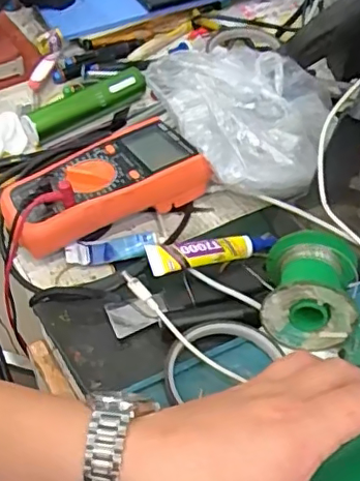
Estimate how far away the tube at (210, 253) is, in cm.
48.5
